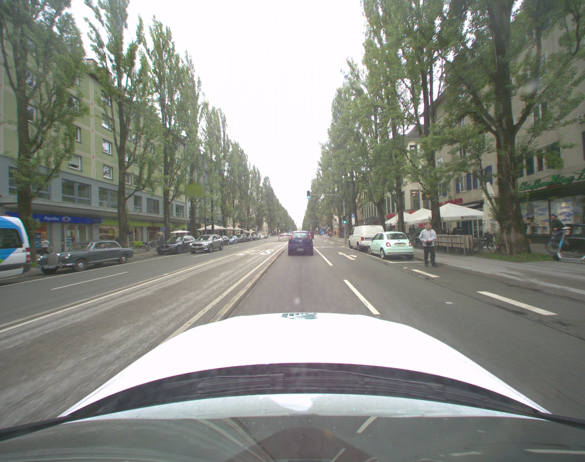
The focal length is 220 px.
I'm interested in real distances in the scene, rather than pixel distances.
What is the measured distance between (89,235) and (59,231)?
10.6 feet

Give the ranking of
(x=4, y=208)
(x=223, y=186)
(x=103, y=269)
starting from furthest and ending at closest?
(x=223, y=186) → (x=4, y=208) → (x=103, y=269)

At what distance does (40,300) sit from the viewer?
5.53 m

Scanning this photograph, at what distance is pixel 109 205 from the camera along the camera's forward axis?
25.4m

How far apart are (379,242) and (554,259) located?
6763mm

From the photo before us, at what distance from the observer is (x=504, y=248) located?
10342 millimetres

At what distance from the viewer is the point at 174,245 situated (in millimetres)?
19246

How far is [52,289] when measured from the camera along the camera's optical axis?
6.90m

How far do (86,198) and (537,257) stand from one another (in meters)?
35.4

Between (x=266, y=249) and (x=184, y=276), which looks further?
(x=266, y=249)

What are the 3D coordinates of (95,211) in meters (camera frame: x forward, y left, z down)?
(22.04, 20.24, -1.85)

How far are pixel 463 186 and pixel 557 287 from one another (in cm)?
2079

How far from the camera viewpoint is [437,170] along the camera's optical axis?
36.8 feet

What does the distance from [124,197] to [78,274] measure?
12869 millimetres

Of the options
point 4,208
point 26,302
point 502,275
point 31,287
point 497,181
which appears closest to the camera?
point 26,302

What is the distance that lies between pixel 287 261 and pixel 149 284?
651cm

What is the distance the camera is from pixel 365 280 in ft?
21.8

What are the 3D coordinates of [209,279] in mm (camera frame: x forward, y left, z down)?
(6784, 2710, 1526)

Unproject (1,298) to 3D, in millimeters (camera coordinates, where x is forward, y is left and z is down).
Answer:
(6067, 8194, 1886)

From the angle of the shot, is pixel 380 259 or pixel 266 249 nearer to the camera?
pixel 380 259

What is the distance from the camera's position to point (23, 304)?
17.7 feet

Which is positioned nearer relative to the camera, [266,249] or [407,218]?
[266,249]

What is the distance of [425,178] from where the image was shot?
12.7 m
